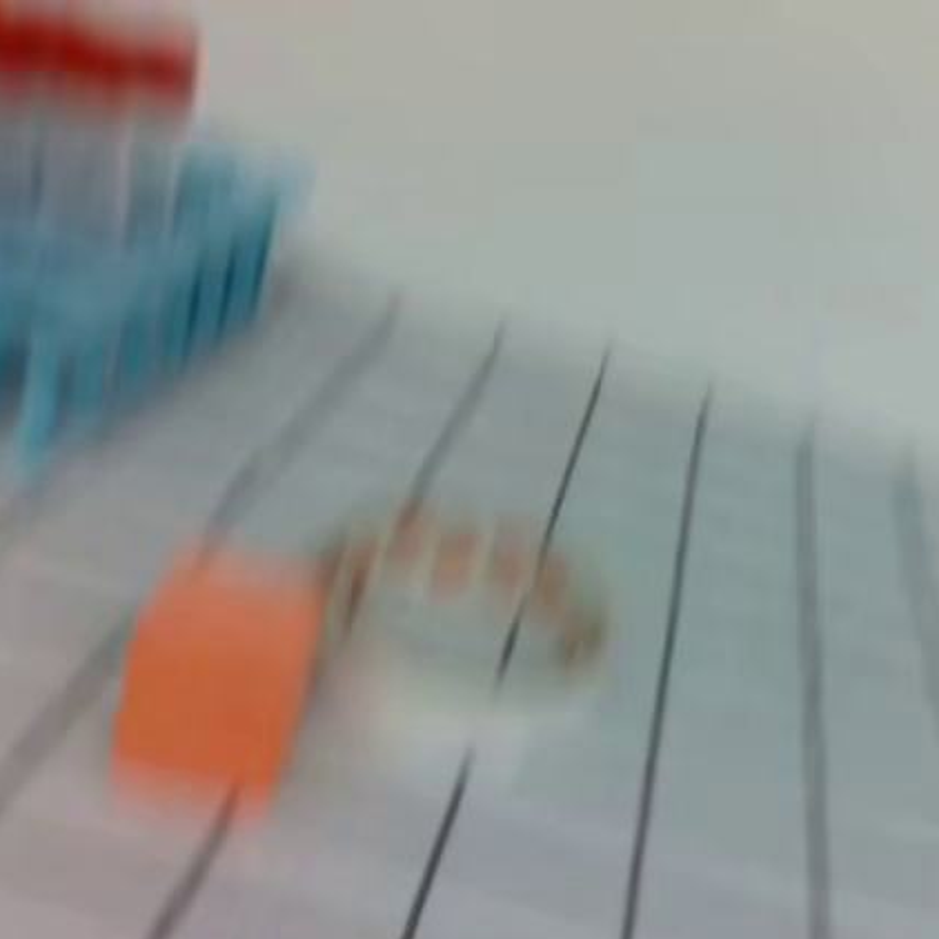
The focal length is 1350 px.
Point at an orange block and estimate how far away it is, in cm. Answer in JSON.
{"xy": [223, 655], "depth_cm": 30.9}
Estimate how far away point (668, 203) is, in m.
0.608
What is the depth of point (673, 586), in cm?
46.1
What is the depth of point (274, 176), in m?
0.546
